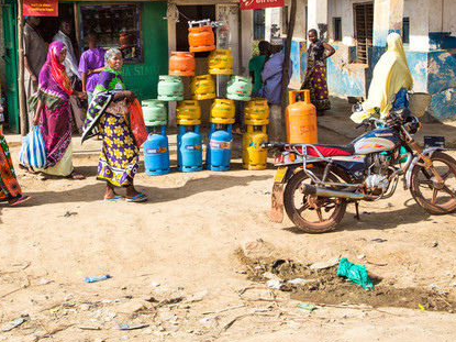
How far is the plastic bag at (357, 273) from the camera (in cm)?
496.5
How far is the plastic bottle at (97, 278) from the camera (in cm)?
513.7
